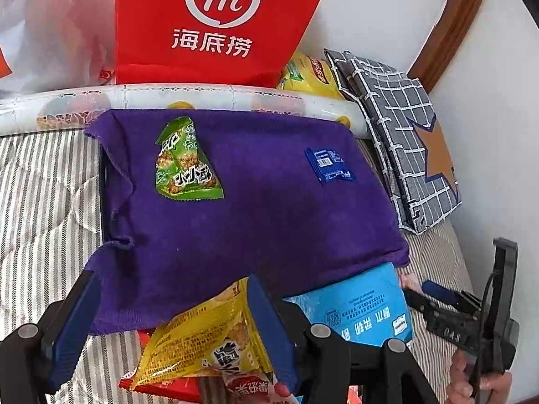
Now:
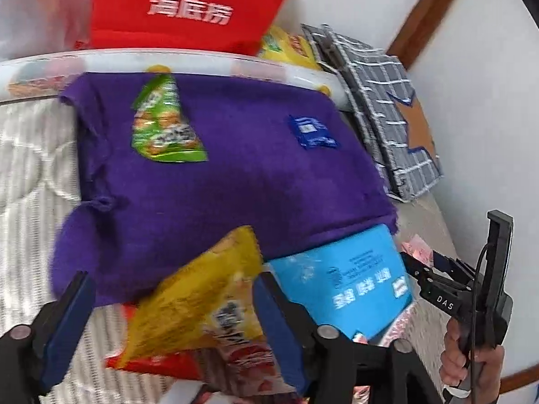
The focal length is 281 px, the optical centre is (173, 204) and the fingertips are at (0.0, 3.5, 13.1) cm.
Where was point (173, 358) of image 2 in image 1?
[180, 383]
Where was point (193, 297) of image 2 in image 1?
[198, 336]
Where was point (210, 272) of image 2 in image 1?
[211, 319]
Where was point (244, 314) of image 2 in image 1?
[241, 352]
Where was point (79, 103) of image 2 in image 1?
[104, 141]
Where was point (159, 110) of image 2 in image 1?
[179, 152]
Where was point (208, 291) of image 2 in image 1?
[210, 333]
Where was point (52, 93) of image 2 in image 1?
[78, 126]
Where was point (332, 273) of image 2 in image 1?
[331, 313]
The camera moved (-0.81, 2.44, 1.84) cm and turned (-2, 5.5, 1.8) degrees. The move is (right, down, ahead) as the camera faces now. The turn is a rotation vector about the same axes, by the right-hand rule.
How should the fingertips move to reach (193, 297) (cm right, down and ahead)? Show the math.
Same point in image 1: (198, 336)
Lens distortion: too large to triangulate
Estimated depth ≈ 12.8 cm
Right of the camera ≈ 0.9 cm
Down from the camera ≈ 4.4 cm
Offset = (right, down, depth) − fingertips = (0.9, 4.4, 12.8) − (0.0, 3.5, 13.1) = (0.9, 0.9, -0.3) cm
Is that point where the fingertips would close? yes
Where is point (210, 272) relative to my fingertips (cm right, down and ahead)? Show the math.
Same point in image 1: (211, 319)
Lens distortion: too large to triangulate
Estimated depth ≈ 13.1 cm
Right of the camera ≈ 1.8 cm
Down from the camera ≈ 3.3 cm
Offset = (right, down, depth) − fingertips = (1.8, 3.3, 13.1) − (0.0, 3.5, 13.1) = (1.8, -0.2, 0.0) cm
Is that point where the fingertips would close? yes
